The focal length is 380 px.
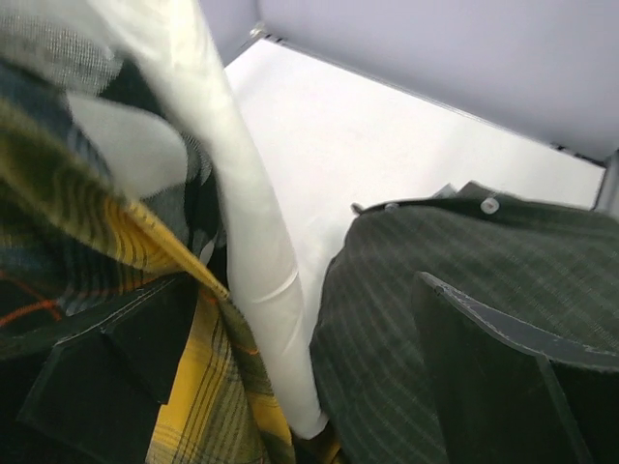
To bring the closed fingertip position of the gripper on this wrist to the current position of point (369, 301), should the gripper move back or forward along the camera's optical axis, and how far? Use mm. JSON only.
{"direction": "forward", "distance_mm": 137}

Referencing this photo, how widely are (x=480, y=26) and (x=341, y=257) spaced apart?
492 millimetres

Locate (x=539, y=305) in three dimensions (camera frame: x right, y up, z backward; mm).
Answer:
(131, -41, -218)

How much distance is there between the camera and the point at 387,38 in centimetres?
71.5

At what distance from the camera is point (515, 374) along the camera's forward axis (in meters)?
0.071

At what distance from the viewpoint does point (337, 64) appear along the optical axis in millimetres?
775

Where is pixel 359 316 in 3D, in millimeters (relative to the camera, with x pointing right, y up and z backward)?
(35, -61, -288)

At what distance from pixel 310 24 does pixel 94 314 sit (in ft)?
2.737

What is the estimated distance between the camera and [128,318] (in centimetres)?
9.7

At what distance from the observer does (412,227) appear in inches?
11.85

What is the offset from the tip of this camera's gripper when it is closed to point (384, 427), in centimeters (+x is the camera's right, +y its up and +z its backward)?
(5.1, -11.0, -9.9)

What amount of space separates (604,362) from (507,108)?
741 mm

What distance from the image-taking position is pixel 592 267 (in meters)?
0.220

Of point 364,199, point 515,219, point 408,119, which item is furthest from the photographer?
point 408,119

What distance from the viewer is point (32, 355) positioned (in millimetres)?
66

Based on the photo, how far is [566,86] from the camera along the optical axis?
60.5cm

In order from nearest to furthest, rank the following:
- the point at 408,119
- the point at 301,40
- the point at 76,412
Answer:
the point at 76,412
the point at 408,119
the point at 301,40

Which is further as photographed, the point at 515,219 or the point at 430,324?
the point at 515,219

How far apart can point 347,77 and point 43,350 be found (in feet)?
2.494

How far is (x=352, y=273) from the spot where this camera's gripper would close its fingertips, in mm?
184

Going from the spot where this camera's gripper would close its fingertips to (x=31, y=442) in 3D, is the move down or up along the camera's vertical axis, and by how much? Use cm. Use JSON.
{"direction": "down", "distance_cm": 2.2}

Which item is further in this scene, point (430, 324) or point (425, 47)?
point (425, 47)

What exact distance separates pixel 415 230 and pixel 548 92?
20.12 inches

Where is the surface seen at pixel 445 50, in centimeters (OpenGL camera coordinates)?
(23.5, 33.1, -67.1)

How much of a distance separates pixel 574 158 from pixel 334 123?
412mm

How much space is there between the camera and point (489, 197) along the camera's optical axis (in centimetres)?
28.3

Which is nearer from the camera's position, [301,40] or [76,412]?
[76,412]
